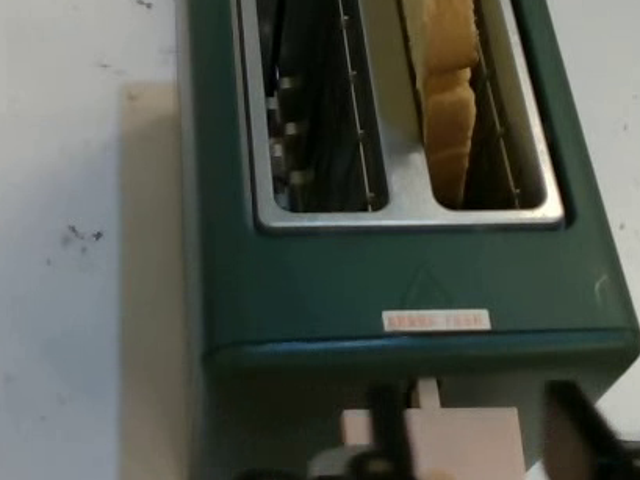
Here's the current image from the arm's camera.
- toaster (x, y): [417, 291]
- the lever camera depth: 10 inches
- Euclidean the toast at pixel [446, 49]–the spot at [77, 233]: 9 inches
